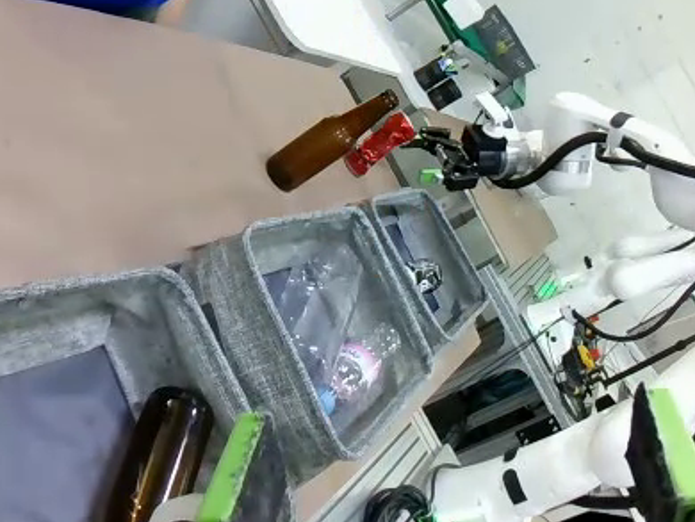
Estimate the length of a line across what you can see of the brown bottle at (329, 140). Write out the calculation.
Physical size ~ 19.1 cm
Endpoints: (273, 179), (395, 95)
Size in the image = sqrt((395 - 273)**2 + (179 - 95)**2) = 148 px
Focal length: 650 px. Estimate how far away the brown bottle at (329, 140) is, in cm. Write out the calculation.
Depth = focal length * physical size / size in the image = 650 * 19.1 / 148 = 83.9 cm
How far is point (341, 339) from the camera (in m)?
0.76
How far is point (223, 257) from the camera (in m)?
0.53
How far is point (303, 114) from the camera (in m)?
1.01
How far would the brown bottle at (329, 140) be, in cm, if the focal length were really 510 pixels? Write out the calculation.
Depth = focal length * physical size / size in the image = 510 * 19.1 / 148 = 65.8 cm
